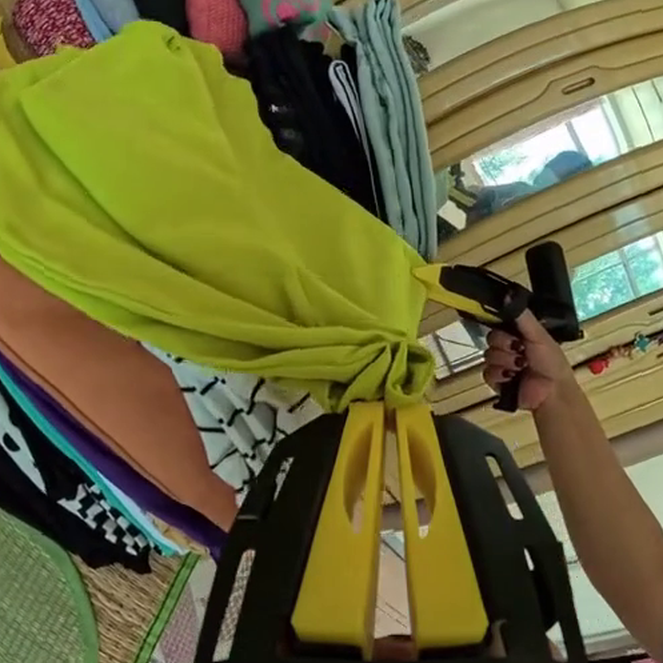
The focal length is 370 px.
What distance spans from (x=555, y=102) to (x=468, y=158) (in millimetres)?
310

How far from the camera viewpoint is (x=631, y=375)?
3.484ft

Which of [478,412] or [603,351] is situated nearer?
[603,351]

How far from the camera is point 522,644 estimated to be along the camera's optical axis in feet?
0.142

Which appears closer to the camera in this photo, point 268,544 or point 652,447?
point 268,544

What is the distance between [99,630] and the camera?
0.806 ft

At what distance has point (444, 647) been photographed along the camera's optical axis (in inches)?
1.88

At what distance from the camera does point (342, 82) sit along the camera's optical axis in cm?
54.2

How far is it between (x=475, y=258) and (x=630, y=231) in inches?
20.19

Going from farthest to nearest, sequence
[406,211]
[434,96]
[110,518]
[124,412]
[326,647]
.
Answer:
[434,96] > [406,211] > [110,518] > [124,412] > [326,647]

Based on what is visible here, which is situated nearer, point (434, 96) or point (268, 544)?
point (268, 544)

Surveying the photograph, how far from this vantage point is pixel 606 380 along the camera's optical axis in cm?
110.4

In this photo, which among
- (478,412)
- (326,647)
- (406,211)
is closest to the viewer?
(326,647)

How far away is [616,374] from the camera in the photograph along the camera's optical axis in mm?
1079

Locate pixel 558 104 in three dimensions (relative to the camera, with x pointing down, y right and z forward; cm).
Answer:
(-67.5, 58.6, 84.9)

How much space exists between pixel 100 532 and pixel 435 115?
1.131 m

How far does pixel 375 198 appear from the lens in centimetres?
57.9

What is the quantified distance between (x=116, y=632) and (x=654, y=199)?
1.512m

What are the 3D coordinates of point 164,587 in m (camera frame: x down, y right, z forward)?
(0.260, -0.193, 0.324)

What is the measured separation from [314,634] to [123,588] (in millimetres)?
373

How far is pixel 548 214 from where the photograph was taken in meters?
1.015

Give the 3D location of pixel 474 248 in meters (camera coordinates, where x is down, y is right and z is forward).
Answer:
(-0.279, 0.445, 1.152)

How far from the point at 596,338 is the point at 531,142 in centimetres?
67.2
